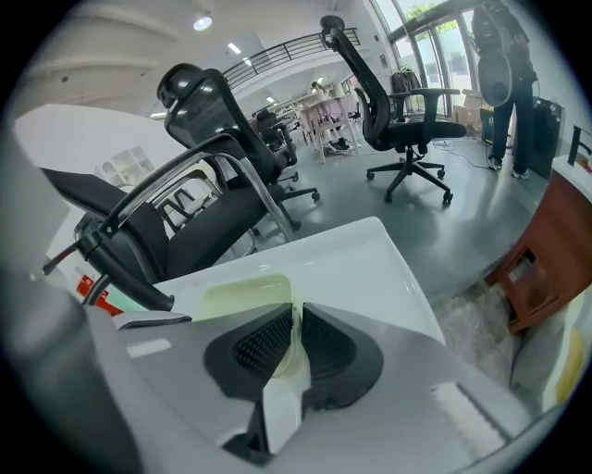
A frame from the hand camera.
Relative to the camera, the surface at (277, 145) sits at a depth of 99.7 inches.
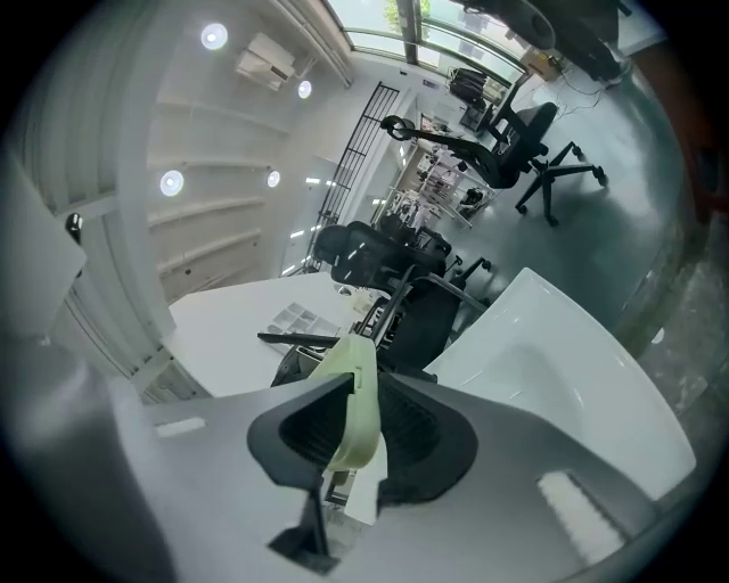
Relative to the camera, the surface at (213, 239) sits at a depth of 170.6 inches.
